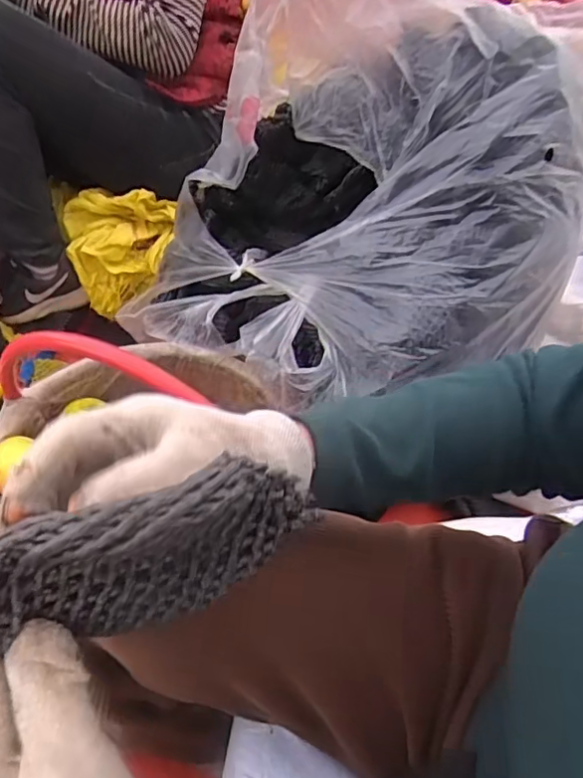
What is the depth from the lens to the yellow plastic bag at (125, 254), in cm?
96.7
